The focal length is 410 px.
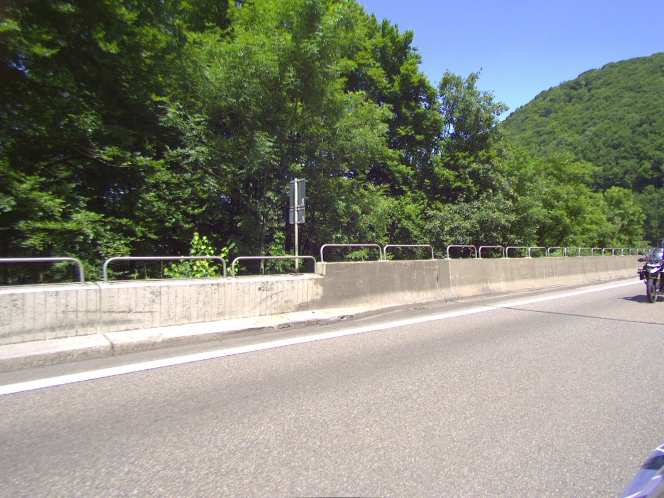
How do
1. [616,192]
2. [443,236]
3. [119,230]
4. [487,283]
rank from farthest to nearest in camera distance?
[616,192], [443,236], [487,283], [119,230]

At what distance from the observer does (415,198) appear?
26101mm

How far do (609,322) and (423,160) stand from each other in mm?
19734

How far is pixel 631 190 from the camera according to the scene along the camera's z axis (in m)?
45.6

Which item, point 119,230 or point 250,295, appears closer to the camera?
point 250,295

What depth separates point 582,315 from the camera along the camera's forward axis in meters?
9.00

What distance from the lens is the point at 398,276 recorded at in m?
10.7

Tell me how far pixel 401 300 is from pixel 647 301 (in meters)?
7.16

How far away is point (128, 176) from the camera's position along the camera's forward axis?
1262 cm

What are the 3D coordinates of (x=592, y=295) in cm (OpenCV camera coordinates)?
(829, 142, 1296)

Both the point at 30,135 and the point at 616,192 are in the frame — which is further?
the point at 616,192

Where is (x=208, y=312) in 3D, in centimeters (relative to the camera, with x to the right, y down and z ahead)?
(-219, 108, 738)

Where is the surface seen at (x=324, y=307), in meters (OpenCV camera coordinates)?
(-0.17, 1.24, 9.02)

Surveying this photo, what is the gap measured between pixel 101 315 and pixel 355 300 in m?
5.23

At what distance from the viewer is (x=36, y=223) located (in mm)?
8964

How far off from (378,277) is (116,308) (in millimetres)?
5880

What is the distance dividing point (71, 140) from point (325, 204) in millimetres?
7610

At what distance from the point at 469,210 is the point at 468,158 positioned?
404 centimetres

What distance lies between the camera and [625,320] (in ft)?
27.3

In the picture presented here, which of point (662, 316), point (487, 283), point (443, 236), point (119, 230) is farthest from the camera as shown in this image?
point (443, 236)

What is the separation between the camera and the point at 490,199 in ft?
76.7

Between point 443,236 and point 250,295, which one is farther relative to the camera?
point 443,236

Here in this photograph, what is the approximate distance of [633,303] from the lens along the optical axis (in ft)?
35.1
